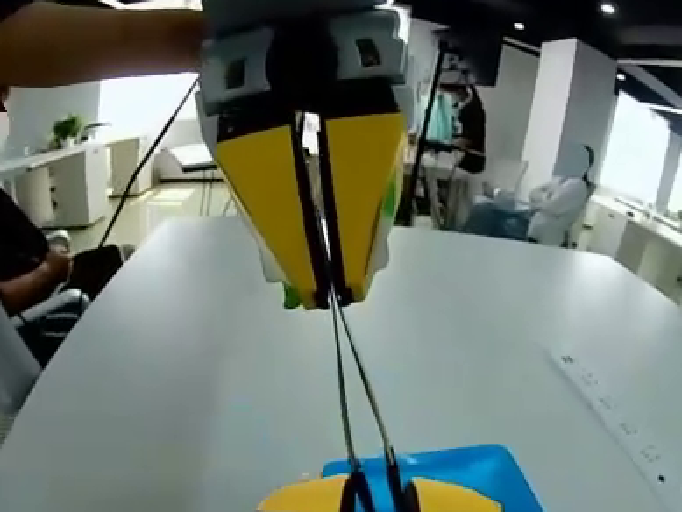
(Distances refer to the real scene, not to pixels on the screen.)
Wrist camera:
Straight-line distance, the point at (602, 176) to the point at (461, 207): 2.75 m.
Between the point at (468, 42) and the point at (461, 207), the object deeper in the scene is the point at (461, 207).
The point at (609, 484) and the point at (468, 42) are 1.92 m apart.
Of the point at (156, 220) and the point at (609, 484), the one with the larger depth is the point at (156, 220).
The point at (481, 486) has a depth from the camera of 0.20 m.
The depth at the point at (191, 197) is 3.52 m.
